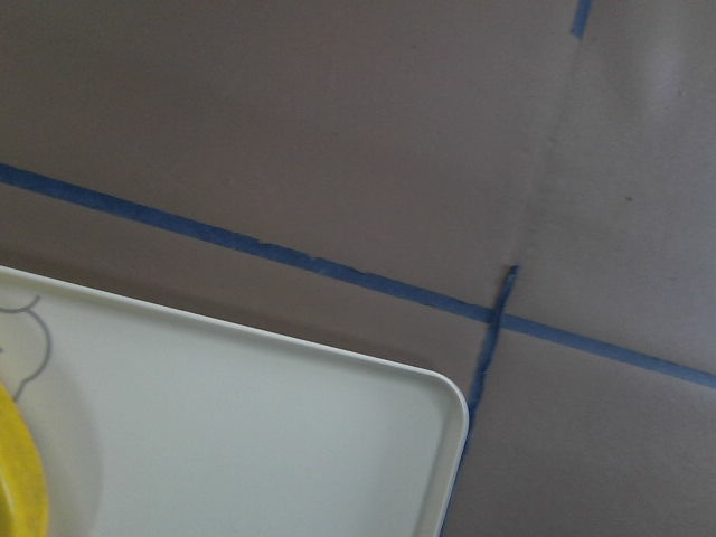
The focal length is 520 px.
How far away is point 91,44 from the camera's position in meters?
0.290

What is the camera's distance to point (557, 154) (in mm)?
366

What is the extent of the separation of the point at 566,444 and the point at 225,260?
269mm

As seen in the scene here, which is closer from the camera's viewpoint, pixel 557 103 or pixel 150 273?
pixel 150 273

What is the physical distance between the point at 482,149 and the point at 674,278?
0.183 meters

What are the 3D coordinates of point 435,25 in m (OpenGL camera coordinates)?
(0.051, 0.162, -0.342)

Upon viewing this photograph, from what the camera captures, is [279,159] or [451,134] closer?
[279,159]

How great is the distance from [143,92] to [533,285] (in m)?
0.277

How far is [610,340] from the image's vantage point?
0.379 metres

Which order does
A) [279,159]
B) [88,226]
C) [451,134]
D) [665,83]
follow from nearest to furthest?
[88,226]
[279,159]
[451,134]
[665,83]

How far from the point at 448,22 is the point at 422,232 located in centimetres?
14.0

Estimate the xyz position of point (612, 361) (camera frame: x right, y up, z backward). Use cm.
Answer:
(18.5, -6.6, -38.0)

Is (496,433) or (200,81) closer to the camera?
(200,81)

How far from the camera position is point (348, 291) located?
1.079 feet

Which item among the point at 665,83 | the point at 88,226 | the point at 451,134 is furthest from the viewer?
the point at 665,83

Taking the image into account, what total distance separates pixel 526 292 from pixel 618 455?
0.144 m

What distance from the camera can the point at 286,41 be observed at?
0.318 meters

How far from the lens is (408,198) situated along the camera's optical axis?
339 mm

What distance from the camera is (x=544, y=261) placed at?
1.196 feet

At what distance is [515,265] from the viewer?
35.9cm

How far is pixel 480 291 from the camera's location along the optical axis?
0.352m

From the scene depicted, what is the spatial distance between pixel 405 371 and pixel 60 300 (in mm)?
204

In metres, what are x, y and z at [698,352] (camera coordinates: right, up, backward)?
(0.262, -0.063, -0.400)
